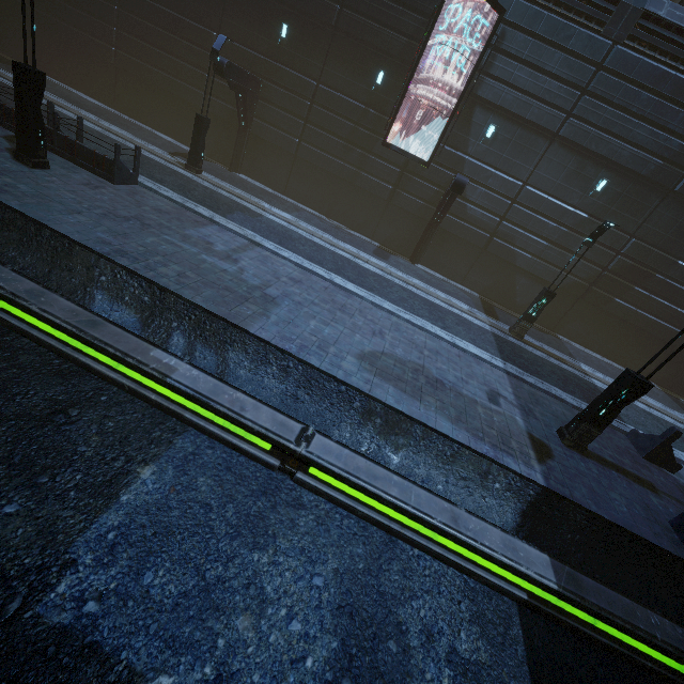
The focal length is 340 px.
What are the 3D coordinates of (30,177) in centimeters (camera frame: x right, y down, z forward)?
(-860, -453, 945)

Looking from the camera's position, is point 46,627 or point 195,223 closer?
point 46,627

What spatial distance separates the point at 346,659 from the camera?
4.48m

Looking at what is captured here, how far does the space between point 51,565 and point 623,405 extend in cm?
1155

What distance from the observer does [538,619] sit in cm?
605

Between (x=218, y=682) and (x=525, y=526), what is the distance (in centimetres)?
633

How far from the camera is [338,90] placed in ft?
59.5

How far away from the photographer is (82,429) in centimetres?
554

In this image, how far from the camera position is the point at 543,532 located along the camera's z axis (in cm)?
732

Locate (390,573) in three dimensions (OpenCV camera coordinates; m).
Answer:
(0.80, 3.82, 5.65)

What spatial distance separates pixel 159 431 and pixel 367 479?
3777mm

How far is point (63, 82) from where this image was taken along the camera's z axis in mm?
21625

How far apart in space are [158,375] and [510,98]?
63.6ft

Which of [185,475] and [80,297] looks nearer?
[185,475]

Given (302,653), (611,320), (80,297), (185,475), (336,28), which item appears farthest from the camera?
(611,320)

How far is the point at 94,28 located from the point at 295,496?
2792cm

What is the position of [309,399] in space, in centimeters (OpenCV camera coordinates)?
(-72, 127, 759)

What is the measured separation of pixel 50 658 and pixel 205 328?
218 inches

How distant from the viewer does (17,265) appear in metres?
7.66

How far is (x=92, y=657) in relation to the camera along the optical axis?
362cm

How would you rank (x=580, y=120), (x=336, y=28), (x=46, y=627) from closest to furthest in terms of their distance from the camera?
(x=46, y=627), (x=580, y=120), (x=336, y=28)

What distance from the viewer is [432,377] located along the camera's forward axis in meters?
9.41
